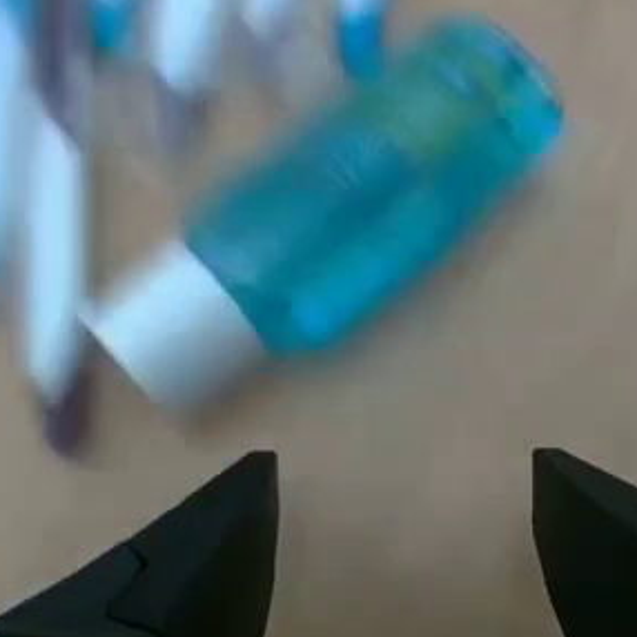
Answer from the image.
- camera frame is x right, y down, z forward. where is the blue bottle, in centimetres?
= (0.1, -2.2, 12.3)
